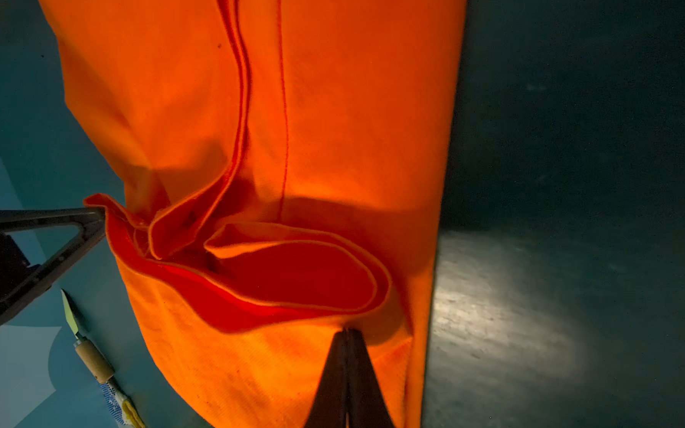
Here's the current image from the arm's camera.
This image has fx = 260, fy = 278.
Operator: how far is the spot at pixel (x=290, y=15) from the spot at pixel (x=467, y=164) in real life
(in m) Return JSON.
Robot: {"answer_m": 0.078}
Operator: What distance separates the spot at pixel (x=467, y=164) from the camera (m)? Return JSON.
Robot: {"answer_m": 0.091}
Operator: Need depth of the spot at pixel (x=285, y=152) from the camera. (in m) Return JSON.
Robot: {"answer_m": 0.107}
Operator: Depth estimate for the spot at pixel (x=471, y=92), please. (in m) Return JSON.
Robot: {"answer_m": 0.083}
Operator: Work out how far the spot at pixel (x=290, y=15) is from the camera's viewpoint. (in m) Return JSON.
Robot: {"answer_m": 0.084}
Operator: Is the spot at pixel (x=390, y=25) at less than 0.034 m from the camera? Return JSON.
Robot: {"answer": false}
Operator: what depth is the spot at pixel (x=496, y=340) at
(in m) Return JSON.
Robot: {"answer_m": 0.108}
